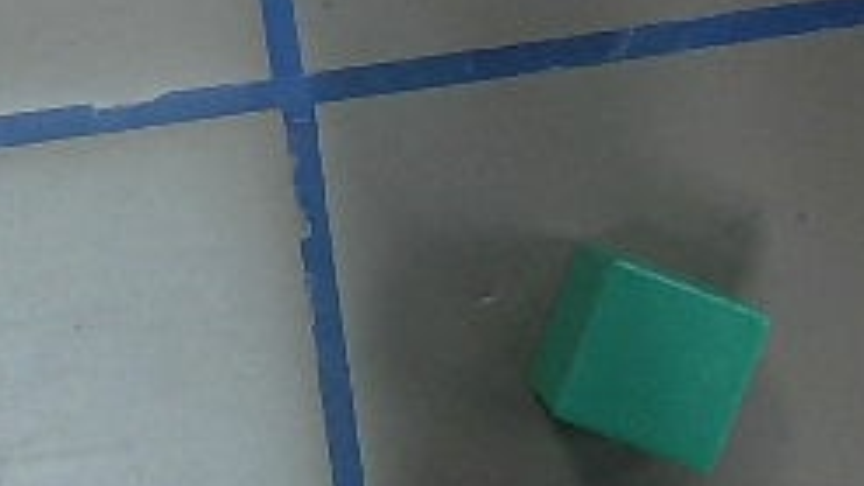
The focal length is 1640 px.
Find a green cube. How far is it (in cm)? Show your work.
Position in the image: (645, 365)
Opposite edges: (618, 438), (678, 278)
Apparent span = sqrt((678 - 618)^2 + (438 - 278)^2) = 171 px
Real span: about 4.9 cm
Distance = focal length * real span / apparent span = 1640 * 4.9 / 171 = 47.0 cm
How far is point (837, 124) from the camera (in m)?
0.510
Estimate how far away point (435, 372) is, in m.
0.521
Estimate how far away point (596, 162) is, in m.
0.512
